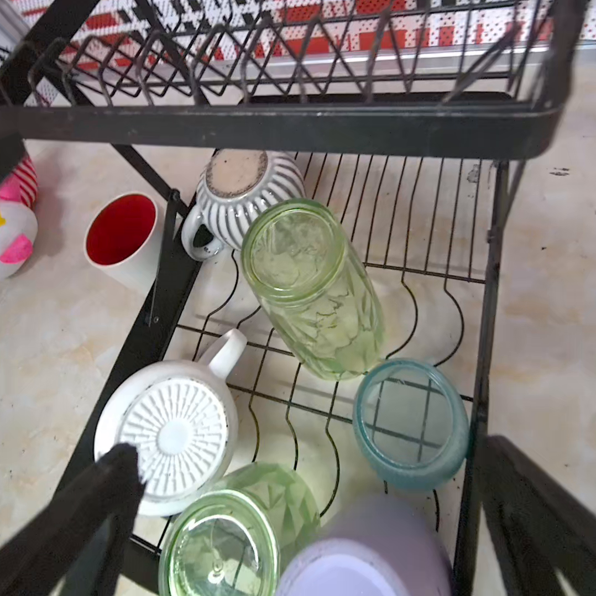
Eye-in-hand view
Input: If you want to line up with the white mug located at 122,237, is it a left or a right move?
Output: left
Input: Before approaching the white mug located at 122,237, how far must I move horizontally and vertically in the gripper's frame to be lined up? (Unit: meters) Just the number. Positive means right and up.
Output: -0.208, -0.076
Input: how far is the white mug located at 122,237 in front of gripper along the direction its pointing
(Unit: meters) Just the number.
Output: 0.319
